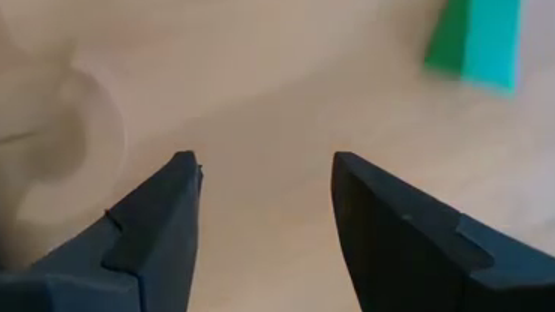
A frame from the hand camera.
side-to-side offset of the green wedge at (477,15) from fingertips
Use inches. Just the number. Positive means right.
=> 4.1
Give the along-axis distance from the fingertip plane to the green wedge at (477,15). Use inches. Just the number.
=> 4.4
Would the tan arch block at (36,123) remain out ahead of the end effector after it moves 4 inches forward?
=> no
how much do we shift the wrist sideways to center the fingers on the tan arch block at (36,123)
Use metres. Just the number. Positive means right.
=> -0.078
